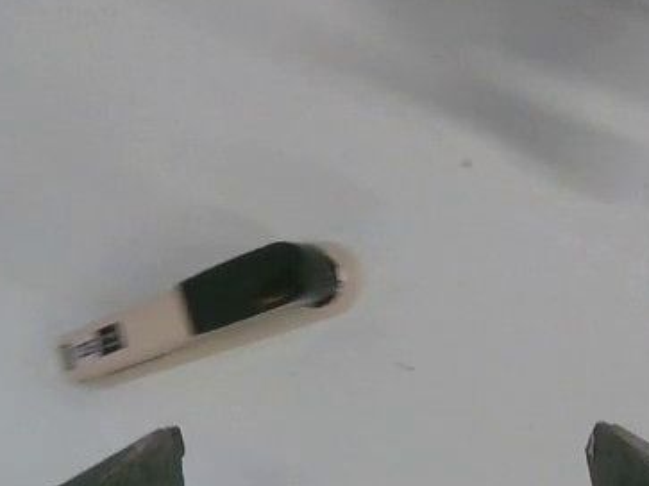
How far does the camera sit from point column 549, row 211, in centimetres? 32
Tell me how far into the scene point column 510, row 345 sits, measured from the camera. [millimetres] 321
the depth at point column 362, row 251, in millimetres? 345
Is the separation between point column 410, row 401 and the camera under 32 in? yes
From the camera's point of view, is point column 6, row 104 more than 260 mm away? yes
